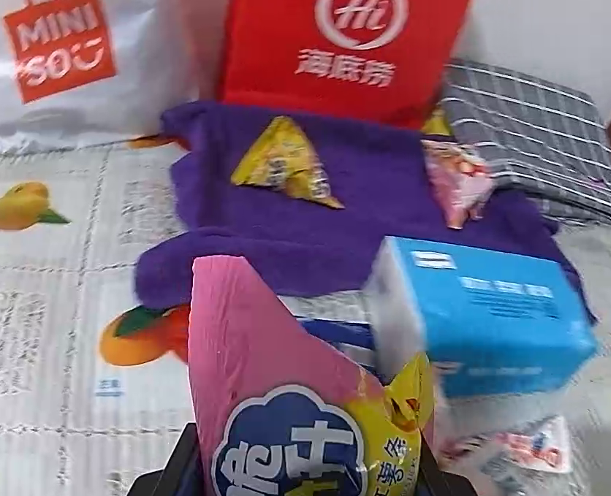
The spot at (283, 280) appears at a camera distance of 29.5 centimeters.
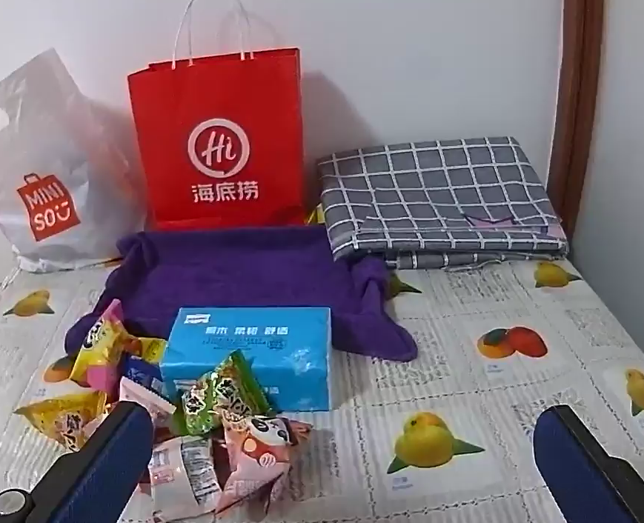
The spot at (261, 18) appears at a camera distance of 60.9 centimeters.
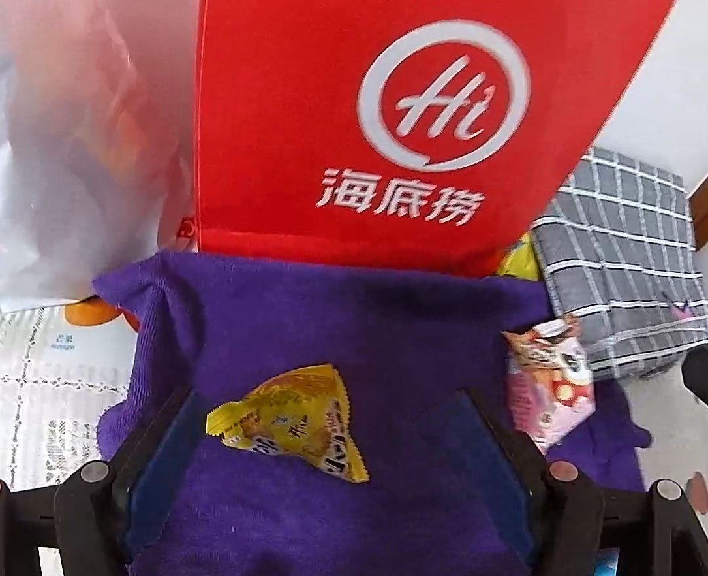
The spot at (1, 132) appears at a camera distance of 9.7 centimeters.
